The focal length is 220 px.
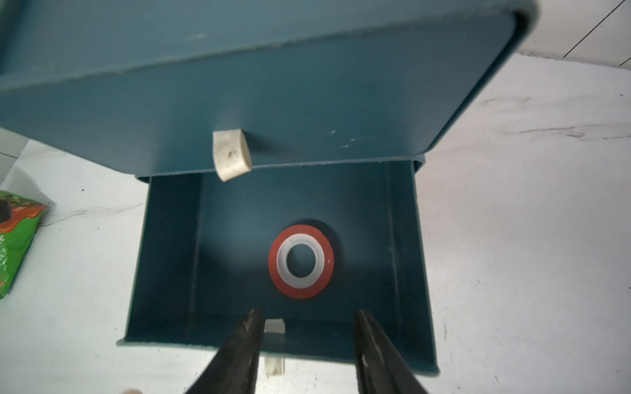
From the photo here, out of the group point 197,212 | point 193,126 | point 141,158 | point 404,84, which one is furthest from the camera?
point 197,212

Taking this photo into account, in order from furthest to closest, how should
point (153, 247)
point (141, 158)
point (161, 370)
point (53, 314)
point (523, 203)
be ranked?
1. point (53, 314)
2. point (161, 370)
3. point (523, 203)
4. point (153, 247)
5. point (141, 158)

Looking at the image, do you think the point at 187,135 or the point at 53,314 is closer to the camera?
the point at 187,135

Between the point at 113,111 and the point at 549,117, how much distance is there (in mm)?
395

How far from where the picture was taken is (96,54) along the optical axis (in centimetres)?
6.4

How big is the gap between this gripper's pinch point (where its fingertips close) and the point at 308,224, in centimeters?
8.2

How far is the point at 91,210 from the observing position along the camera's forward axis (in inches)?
13.21

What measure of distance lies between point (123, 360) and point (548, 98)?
59.0cm

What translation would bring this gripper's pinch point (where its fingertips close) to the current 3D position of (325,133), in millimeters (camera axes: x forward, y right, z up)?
(-1, 7, 76)

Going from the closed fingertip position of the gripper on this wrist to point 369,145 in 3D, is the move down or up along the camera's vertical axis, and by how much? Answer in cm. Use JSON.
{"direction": "up", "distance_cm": 7.3}

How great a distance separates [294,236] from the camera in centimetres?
16.6

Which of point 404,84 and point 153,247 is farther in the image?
point 153,247

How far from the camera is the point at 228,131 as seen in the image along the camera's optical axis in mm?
91

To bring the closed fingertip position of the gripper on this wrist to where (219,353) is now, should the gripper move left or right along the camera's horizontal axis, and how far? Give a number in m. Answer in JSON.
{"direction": "left", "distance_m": 0.029}

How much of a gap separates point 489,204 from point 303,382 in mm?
270

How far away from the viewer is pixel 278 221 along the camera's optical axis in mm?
177

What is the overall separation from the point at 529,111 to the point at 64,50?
0.392 metres

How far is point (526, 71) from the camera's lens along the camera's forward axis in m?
0.273

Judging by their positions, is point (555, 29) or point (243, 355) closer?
point (243, 355)

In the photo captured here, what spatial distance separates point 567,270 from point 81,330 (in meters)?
0.567

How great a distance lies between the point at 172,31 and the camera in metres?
0.061

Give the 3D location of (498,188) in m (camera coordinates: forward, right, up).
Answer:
(0.246, 0.212, 0.009)

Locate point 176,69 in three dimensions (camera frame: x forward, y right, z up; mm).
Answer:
(61, -36, 33)

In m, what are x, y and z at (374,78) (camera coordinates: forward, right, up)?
(0.065, 0.020, 0.033)

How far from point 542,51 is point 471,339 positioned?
34.3cm

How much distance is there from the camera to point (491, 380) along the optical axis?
0.206 metres

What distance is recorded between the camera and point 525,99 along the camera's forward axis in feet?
0.870
